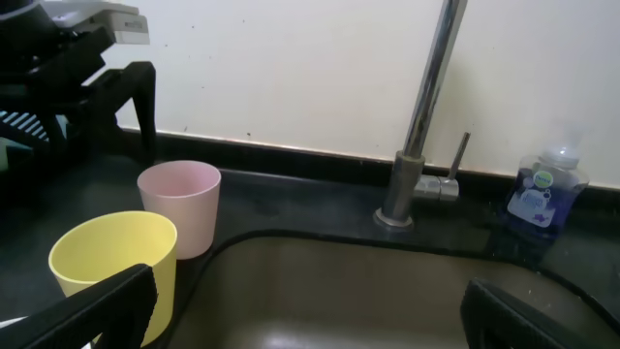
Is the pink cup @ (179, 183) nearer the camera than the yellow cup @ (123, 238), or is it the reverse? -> That would be the yellow cup.
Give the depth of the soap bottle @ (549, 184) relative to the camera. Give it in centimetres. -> It's about 42.3 cm away.
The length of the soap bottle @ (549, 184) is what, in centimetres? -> It's 12.6 cm long.
